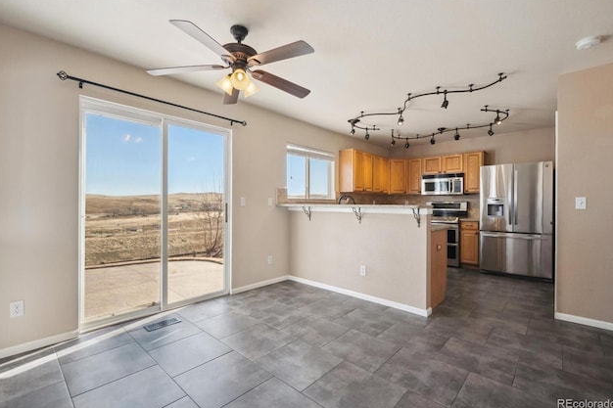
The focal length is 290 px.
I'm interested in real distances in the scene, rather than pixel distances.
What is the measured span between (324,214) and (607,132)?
310 cm

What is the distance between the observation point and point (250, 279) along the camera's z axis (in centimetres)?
406

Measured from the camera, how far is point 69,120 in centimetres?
258

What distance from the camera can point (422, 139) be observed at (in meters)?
6.14

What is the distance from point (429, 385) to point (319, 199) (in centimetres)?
377

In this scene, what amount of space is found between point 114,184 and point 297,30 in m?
2.33

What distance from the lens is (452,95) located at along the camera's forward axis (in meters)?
3.66

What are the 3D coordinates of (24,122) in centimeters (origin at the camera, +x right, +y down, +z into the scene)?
(-232, -67, 236)

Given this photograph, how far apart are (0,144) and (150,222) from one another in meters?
1.33

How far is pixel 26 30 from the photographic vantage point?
7.70 feet

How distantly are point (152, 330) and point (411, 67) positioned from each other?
12.0 feet

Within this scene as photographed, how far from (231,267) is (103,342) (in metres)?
1.58

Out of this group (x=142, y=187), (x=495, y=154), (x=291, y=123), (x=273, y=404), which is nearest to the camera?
(x=273, y=404)

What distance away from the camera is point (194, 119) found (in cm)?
347

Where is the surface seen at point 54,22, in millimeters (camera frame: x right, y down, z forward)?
(-1971, -1417, 2237)

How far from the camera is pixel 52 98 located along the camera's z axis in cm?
249

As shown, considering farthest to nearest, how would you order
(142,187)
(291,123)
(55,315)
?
1. (291,123)
2. (142,187)
3. (55,315)

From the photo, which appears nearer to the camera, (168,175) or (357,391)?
(357,391)

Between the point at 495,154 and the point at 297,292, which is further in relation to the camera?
the point at 495,154

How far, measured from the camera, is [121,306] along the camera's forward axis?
300 centimetres

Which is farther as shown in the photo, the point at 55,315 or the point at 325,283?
the point at 325,283

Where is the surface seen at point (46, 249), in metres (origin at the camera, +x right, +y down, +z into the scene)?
(-2.24, 0.39, 2.47)

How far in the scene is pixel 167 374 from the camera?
80.6 inches
